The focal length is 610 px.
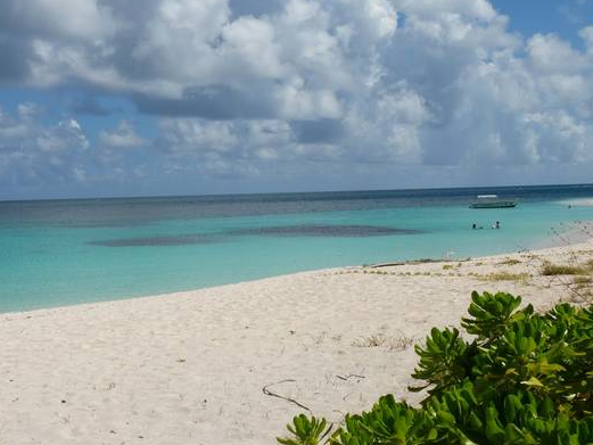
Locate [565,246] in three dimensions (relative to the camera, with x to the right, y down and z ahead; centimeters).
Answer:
(1105, 96, 2673)

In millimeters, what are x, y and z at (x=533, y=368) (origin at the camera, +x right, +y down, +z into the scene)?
(817, 506, 2256)

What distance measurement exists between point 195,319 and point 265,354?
3068 millimetres

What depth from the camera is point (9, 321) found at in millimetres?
12282

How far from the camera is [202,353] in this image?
9077 mm

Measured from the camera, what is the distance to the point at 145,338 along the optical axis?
10.1 metres

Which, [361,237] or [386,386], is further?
[361,237]

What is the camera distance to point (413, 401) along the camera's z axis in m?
6.60

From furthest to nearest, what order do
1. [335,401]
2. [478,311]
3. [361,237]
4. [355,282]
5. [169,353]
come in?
[361,237]
[355,282]
[169,353]
[335,401]
[478,311]

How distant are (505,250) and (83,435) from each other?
82.6ft

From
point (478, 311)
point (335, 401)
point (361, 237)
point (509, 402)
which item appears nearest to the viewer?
point (509, 402)

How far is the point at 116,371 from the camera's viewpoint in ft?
27.0

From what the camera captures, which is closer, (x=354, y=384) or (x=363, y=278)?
(x=354, y=384)

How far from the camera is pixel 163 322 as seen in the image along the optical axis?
37.4 feet

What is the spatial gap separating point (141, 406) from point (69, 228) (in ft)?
180

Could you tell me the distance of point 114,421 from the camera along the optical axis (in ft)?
21.2

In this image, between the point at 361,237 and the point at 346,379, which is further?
the point at 361,237

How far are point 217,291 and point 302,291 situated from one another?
2.60 metres

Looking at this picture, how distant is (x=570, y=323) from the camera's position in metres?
2.59

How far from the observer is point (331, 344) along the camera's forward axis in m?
9.31

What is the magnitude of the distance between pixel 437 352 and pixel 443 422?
64cm

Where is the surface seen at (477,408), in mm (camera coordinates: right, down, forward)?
(540, 559, 1946)

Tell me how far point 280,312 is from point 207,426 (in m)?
5.66
